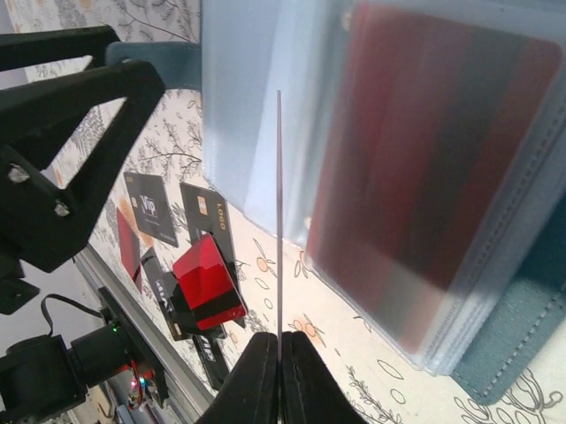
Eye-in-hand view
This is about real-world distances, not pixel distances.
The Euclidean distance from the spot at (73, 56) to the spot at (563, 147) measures 180 millimeters.
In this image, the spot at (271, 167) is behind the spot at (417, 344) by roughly 37 millimeters.
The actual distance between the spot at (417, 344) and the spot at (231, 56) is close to 119 millimeters.
